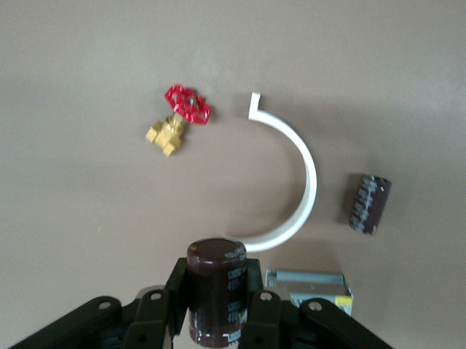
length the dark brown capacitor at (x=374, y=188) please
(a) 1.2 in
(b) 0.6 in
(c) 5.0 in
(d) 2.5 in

d

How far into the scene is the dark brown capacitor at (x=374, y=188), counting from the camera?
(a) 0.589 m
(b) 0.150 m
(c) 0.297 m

c

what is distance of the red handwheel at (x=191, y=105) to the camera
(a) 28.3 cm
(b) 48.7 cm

a

